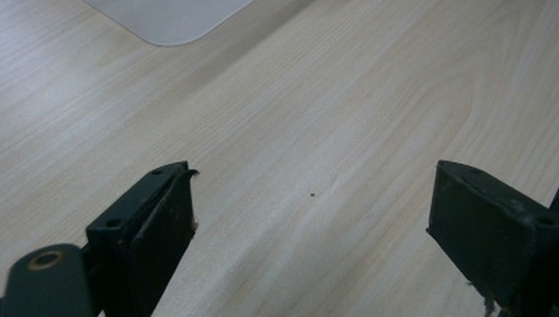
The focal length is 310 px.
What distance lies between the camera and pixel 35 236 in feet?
0.47

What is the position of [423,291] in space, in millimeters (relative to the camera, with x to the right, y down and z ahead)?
(58, 53, 123)

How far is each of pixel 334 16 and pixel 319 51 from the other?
3.6cm

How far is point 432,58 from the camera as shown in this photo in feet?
0.61

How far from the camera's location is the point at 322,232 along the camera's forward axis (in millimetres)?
138

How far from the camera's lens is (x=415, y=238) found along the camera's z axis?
0.440ft

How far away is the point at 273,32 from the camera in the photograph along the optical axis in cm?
20.7

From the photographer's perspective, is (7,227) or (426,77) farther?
(426,77)

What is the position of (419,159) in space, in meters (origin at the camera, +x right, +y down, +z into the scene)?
(0.069, 0.001, 0.153)

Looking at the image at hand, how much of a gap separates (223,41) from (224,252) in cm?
13.7

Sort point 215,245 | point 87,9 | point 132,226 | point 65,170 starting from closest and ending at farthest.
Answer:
point 132,226
point 215,245
point 65,170
point 87,9

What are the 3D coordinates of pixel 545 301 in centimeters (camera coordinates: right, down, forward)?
(5.2, 2.8, 6.0)

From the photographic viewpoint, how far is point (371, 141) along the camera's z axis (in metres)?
0.16

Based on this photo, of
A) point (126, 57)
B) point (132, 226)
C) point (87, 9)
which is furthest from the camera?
point (87, 9)

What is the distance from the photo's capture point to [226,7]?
0.22 meters

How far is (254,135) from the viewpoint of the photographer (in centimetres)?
16.6

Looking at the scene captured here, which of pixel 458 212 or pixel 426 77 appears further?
pixel 426 77

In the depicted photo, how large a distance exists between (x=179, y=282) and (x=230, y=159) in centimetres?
6.0

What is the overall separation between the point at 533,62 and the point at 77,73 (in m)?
0.28

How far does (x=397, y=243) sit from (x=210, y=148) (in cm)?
10.1

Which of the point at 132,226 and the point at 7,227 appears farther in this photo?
the point at 7,227

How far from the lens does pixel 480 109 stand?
0.545 ft

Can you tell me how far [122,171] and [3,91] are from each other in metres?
0.10
